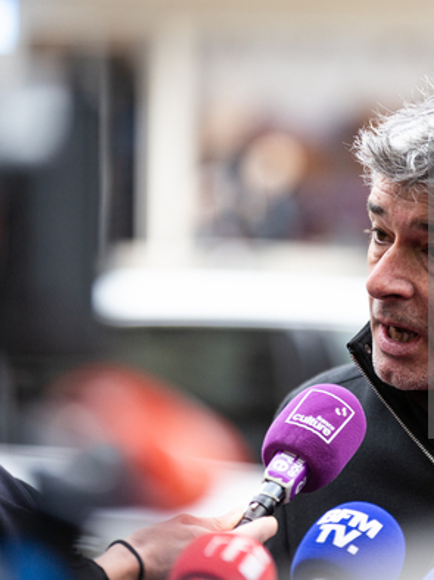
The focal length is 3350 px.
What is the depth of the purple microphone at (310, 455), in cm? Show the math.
Edges: (346, 388), (238, 526)
Real size across the view ≈ 12.2 cm
Size in the image = √((346 - 238)² + (526 - 388)²) = 175 px
Distance = focal length · real size / size in the image = 3350 · 12.2 / 175 = 233.5 cm
